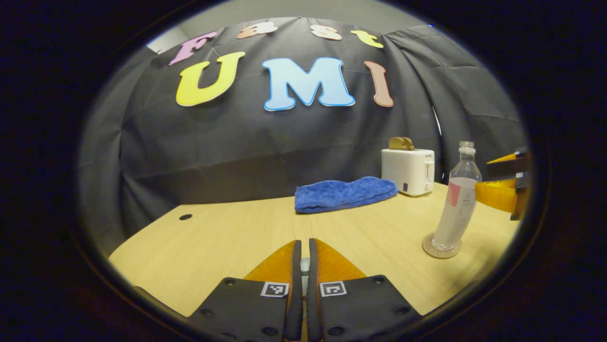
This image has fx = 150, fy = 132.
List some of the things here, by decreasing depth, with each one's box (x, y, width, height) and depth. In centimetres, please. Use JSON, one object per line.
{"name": "brown letter I", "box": [364, 61, 30, 46], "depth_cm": 56.4}
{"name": "blue letter M", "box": [262, 57, 93, 54], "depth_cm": 51.2}
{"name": "blue towel", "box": [295, 176, 103, 37], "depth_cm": 49.0}
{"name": "white toaster", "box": [381, 149, 54, 47], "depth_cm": 39.2}

